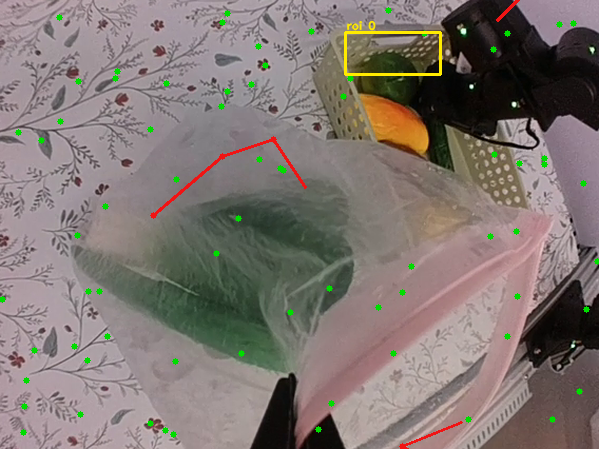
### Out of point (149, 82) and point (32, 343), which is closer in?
point (32, 343)

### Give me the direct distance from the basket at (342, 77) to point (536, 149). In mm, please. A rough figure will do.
438

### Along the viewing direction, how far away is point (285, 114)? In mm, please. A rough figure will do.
401

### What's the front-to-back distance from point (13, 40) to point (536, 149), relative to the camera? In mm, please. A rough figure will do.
247

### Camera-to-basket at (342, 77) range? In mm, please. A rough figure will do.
351

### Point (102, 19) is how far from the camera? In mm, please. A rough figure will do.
344

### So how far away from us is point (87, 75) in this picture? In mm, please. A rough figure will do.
334

